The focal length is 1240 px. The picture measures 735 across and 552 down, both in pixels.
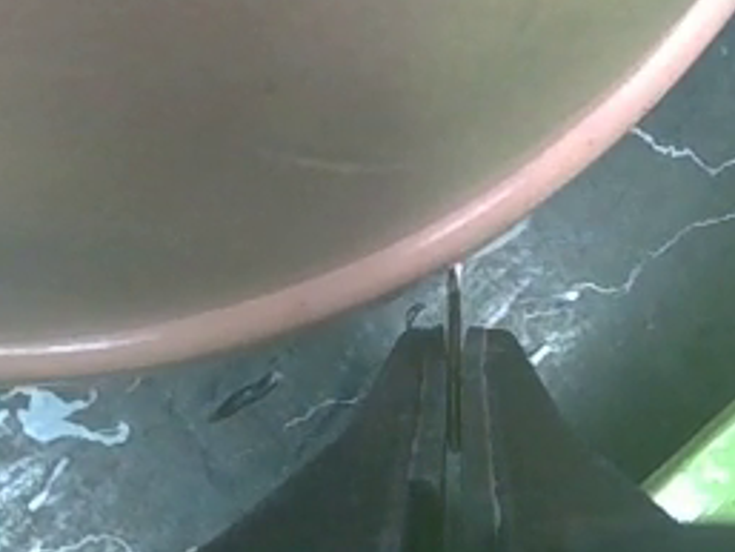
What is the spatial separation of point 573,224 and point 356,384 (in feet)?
0.171

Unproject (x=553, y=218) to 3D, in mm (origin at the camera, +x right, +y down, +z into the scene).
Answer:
(37, -11, 241)

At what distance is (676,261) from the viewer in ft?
0.790

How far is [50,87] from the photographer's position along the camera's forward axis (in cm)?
7.9

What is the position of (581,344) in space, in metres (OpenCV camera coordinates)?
(0.042, 0.013, 0.240)

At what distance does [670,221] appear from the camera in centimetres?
24.1

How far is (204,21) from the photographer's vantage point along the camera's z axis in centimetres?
7.8

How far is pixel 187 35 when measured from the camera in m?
0.078

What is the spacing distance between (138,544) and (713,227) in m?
0.125

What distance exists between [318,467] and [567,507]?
21 millimetres

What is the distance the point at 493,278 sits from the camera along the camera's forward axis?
24.0 centimetres

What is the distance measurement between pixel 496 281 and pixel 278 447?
52mm

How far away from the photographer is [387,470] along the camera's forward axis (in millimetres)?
97

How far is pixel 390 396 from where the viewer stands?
11.6 cm

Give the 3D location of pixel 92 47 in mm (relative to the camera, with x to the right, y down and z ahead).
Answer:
(-17, -14, 77)

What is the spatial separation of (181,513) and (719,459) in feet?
0.371

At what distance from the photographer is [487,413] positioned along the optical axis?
4.29 inches
